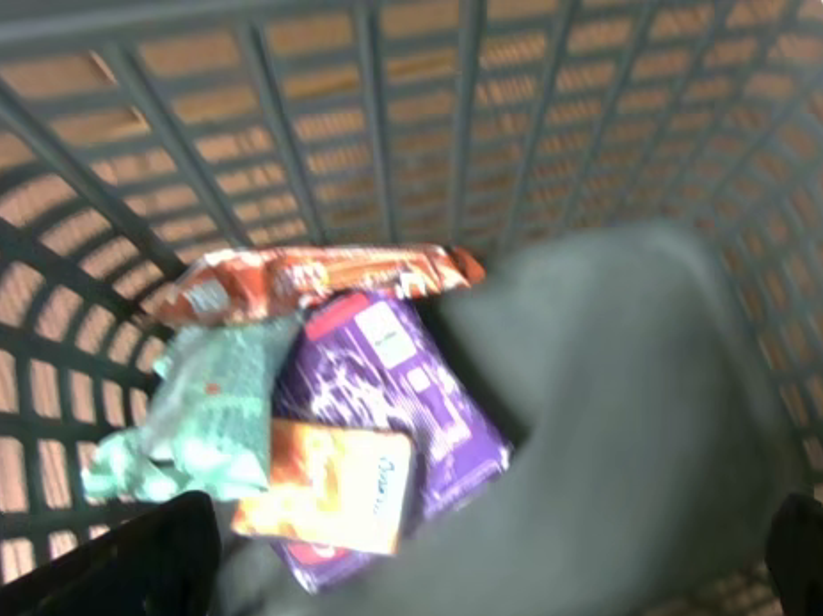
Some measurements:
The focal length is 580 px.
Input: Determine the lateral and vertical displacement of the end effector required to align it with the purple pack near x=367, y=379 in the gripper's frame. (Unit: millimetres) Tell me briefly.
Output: You'd move 64 millimetres left and 87 millimetres down.
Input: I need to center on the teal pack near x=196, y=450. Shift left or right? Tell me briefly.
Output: Looks like left.
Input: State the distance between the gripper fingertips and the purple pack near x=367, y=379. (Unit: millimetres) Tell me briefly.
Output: Something like 214 millimetres.
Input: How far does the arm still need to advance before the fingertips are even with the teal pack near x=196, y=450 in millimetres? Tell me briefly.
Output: That'd be 117 millimetres.
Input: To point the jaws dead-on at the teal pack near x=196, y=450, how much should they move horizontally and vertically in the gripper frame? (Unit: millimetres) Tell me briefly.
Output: Go 121 millimetres left and 79 millimetres down.
